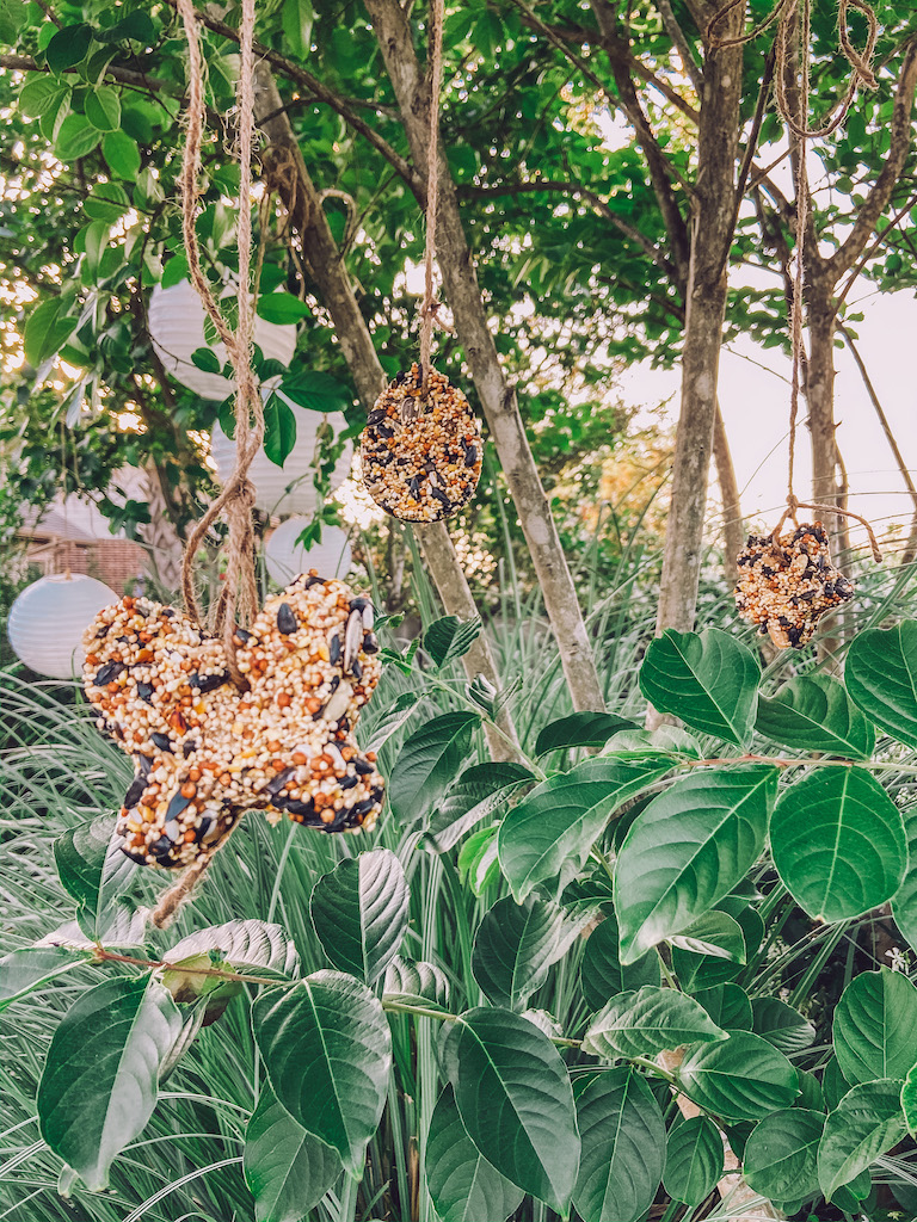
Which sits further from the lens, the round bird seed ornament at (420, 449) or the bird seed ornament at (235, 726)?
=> the round bird seed ornament
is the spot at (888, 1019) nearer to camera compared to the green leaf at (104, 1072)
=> nope
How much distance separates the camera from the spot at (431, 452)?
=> 52.8 cm
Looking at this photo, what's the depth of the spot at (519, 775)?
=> 39.3 cm
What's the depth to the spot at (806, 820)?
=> 26.3 cm
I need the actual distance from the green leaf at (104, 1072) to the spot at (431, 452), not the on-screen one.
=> 35.5 cm
